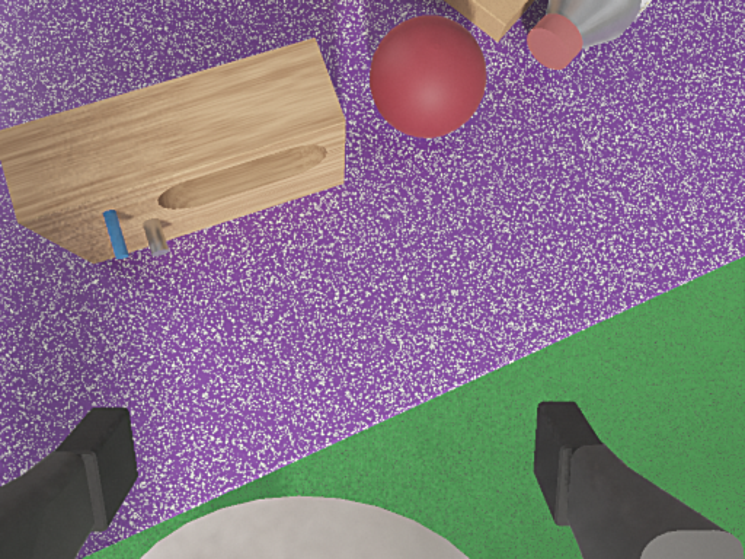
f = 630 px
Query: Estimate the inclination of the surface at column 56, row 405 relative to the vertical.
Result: approx. 90°
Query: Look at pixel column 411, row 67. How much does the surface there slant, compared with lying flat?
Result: approx. 30°
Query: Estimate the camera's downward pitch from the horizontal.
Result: approx. 79°
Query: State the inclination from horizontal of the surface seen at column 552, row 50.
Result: approx. 90°
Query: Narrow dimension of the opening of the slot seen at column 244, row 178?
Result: approx. 38 mm
